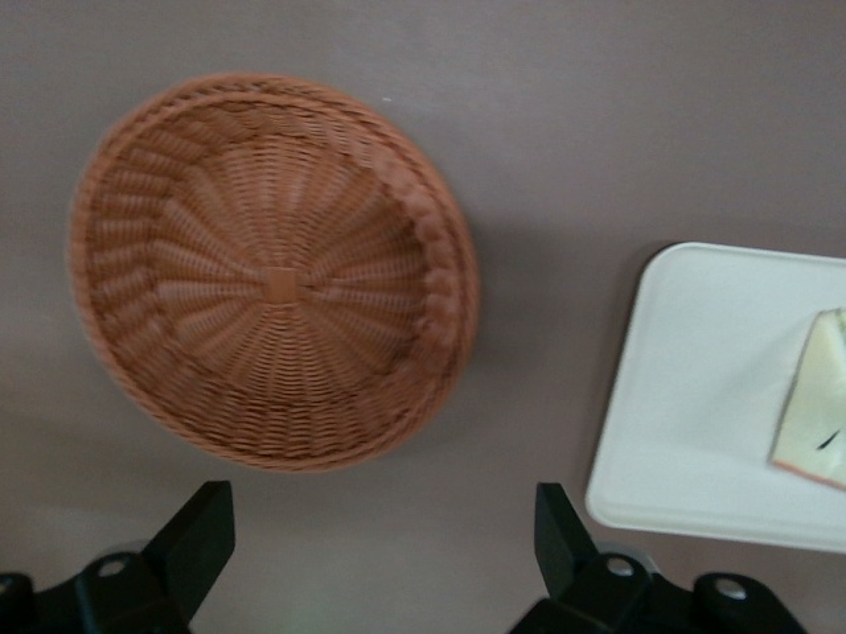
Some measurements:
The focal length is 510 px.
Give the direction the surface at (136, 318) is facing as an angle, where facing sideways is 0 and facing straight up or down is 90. 33°
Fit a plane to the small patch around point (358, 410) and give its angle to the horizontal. 57°
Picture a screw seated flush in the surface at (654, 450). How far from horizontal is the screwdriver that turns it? 90°
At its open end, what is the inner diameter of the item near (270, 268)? 272 mm
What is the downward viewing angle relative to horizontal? 71°
